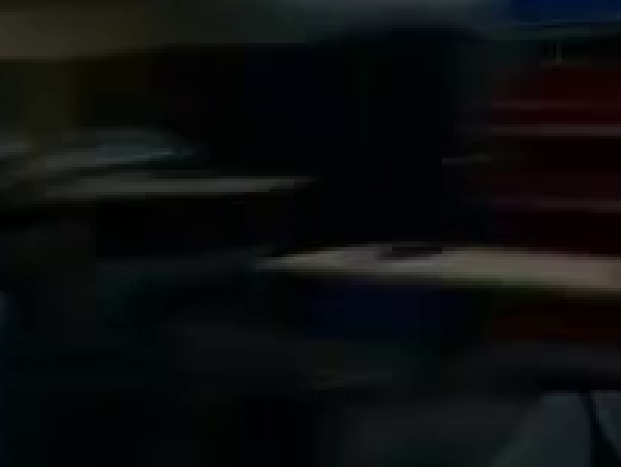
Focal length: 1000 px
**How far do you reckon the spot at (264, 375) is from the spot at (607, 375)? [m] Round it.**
Roughly 1.6 m.

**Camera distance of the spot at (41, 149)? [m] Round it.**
Roughly 4.2 m.

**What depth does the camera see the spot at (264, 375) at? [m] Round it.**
Roughly 2.7 m.

